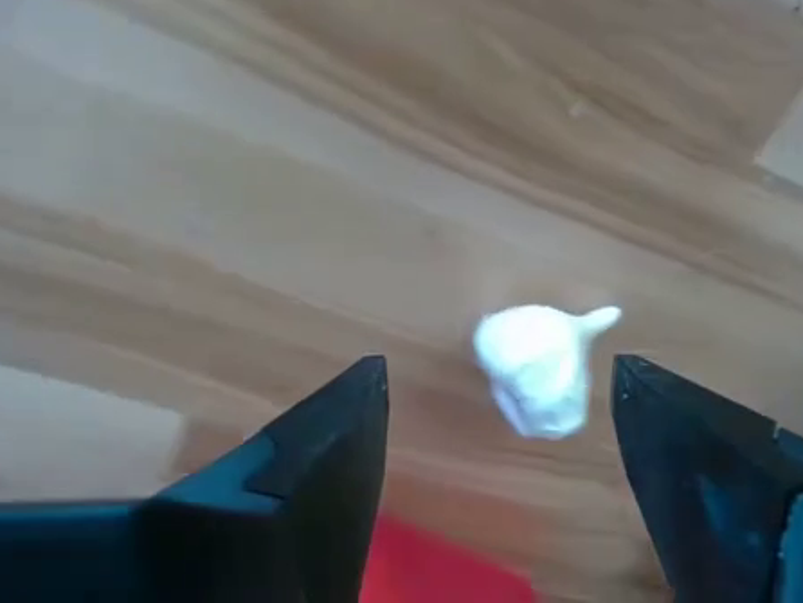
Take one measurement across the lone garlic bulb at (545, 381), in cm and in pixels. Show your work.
True span ≈ 3.8 cm
Endpoints: (544, 438), (547, 307)
Span in pixels = sqrt((547 - 544)^2 + (438 - 307)^2) = 131 px
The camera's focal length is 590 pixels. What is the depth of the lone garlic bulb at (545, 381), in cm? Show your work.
Depth = focal length * true span / span in pixels = 590 * 3.8 / 131 = 17.1 cm
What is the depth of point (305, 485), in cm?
6.0
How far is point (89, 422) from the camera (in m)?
0.173
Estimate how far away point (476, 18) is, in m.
0.126
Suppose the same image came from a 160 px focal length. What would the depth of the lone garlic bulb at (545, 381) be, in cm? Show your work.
Depth = focal length * true span / span in pixels = 160 * 3.8 / 131 = 4.6 cm
